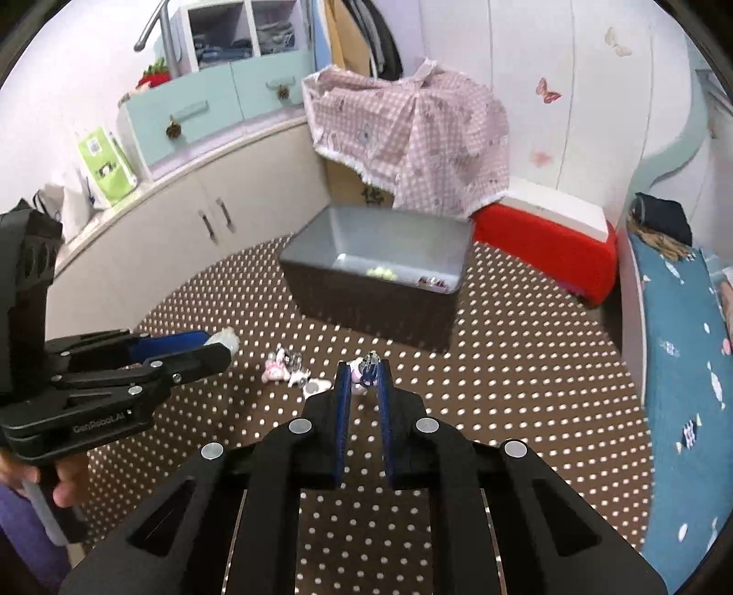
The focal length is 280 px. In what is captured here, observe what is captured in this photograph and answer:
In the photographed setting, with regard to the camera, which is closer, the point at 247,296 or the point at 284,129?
the point at 247,296

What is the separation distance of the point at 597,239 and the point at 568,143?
491 millimetres

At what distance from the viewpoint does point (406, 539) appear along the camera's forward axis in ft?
0.415

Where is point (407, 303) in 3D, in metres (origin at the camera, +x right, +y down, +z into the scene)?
(0.032, -0.002, 0.193)

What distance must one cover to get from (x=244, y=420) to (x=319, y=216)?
0.194 m

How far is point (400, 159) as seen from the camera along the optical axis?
29.39 inches

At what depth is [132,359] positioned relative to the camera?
0.447 ft

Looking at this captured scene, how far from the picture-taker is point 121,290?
0.598 metres

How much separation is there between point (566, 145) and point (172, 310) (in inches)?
61.29

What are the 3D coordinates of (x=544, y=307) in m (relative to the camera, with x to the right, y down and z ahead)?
(0.176, 0.002, 0.233)

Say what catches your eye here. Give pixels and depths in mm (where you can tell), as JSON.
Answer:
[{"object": "cloth-covered carton", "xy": [411, 137], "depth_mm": 683}, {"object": "open grey box", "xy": [380, 246], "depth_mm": 286}, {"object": "pendant", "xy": [225, 340], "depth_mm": 164}, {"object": "bed", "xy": [686, 366]}, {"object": "metal clasp", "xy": [366, 368], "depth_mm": 135}]

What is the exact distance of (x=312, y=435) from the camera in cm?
7.5

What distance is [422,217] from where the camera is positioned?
0.241 metres

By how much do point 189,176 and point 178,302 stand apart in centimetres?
56.7

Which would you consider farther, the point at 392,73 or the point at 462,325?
the point at 392,73

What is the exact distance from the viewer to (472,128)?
0.842m

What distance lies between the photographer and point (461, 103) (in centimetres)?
75.3

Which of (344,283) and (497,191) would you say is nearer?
(344,283)
